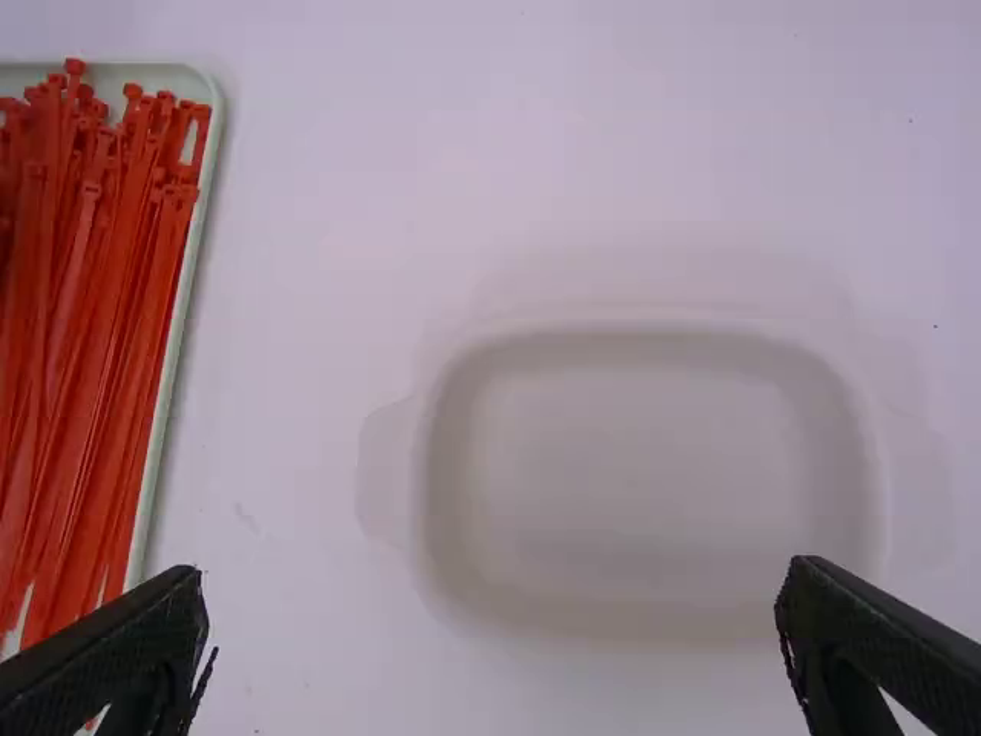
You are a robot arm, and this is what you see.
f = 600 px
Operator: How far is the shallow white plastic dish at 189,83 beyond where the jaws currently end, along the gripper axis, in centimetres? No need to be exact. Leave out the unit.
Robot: 32
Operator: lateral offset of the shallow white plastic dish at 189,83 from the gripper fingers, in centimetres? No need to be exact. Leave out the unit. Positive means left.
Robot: 18
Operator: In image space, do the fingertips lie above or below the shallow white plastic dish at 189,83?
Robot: below
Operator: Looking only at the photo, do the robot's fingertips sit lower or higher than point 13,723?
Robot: higher
